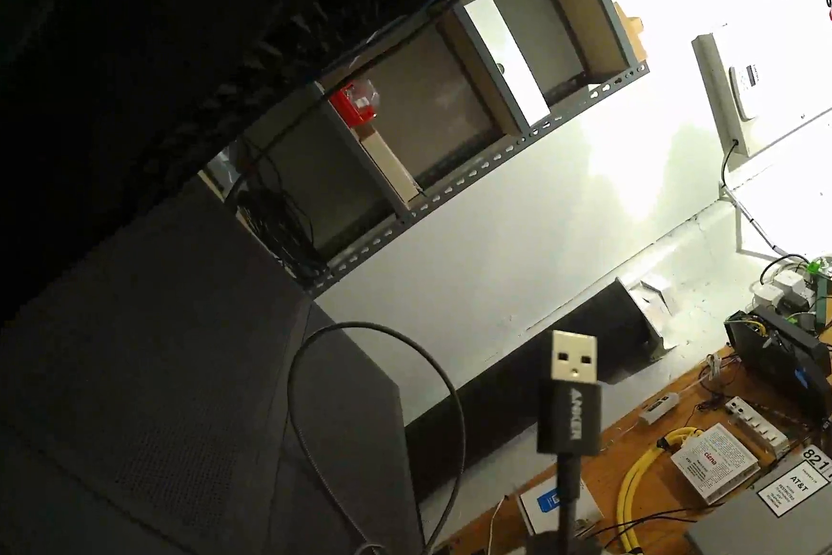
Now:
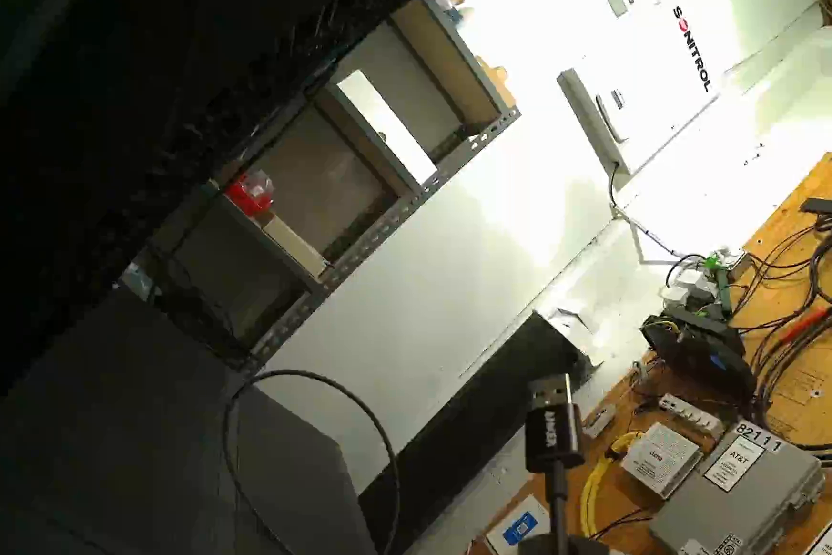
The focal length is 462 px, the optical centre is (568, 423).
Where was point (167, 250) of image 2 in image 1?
[262, 145]
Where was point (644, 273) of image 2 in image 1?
[739, 263]
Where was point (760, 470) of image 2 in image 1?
[818, 502]
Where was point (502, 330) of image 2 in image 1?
[581, 291]
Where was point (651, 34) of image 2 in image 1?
[799, 17]
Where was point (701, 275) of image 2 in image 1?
[800, 279]
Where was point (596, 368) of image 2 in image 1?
[667, 352]
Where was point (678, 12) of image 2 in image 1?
[830, 1]
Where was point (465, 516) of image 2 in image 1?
[505, 469]
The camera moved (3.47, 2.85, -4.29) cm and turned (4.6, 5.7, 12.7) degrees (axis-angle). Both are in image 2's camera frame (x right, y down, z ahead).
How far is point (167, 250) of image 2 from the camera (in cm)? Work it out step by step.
Same point in image 1: (262, 145)
Lens distortion: too large to triangulate
Depth ≈ 114.6 cm
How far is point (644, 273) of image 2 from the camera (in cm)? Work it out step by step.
Same point in image 1: (739, 263)
Lens distortion: small
Without the rotation = (739, 263) rotated by (-4.6, -5.7, -12.7) degrees = (652, 280)
Parallax in x = 652 - 644 = 8 px, too small to triangulate
Depth ≈ 196.9 cm
